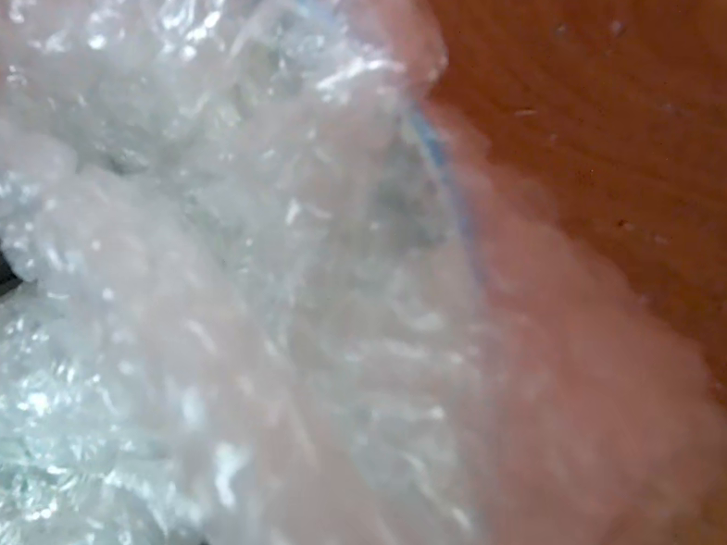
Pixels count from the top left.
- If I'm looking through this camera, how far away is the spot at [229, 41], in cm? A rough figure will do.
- 9 centimeters
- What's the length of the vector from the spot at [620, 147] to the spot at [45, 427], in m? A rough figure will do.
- 0.12 meters
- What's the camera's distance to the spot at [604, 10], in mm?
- 132 millimeters
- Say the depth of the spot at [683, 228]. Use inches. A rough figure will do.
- 5 inches
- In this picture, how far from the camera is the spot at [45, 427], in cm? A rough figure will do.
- 11 centimeters
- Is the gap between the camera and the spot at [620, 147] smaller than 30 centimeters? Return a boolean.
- true
